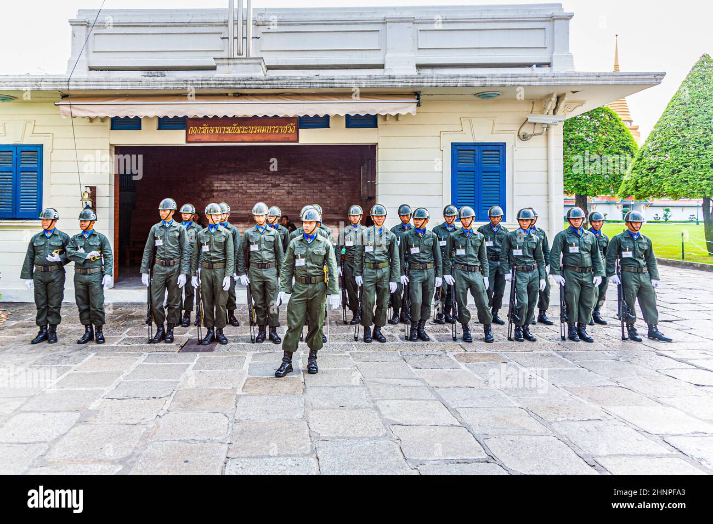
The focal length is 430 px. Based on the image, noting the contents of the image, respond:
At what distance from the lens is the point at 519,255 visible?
23.1 feet

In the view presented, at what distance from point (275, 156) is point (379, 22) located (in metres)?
6.06

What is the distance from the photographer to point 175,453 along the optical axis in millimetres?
3227

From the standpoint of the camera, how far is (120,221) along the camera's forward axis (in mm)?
15117

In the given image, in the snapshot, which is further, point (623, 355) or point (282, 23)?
point (282, 23)

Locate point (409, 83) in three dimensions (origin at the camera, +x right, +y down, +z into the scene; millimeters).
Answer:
(1025, -3456, 8266)

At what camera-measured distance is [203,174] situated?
14.9m

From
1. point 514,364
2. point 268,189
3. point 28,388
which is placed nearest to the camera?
point 28,388

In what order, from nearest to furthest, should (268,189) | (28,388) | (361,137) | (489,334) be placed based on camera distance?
(28,388)
(489,334)
(361,137)
(268,189)

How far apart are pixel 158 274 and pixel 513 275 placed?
222 inches

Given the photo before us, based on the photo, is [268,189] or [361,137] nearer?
[361,137]

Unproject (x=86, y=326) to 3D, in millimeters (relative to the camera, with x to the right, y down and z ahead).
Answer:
(-4196, 1001, 6633)

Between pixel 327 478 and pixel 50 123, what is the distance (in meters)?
10.5

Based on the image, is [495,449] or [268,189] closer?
[495,449]

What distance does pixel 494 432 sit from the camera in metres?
3.58

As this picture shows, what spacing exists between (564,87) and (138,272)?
1228 cm

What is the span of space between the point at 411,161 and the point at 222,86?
13.9 ft

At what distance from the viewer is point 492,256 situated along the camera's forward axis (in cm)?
784

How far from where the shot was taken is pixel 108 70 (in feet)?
33.8

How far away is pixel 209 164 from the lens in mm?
14883

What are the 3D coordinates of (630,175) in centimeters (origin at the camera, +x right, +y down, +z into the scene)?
(1201, -379, 1872)

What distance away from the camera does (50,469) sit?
3.00 meters

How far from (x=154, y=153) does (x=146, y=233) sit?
284 centimetres
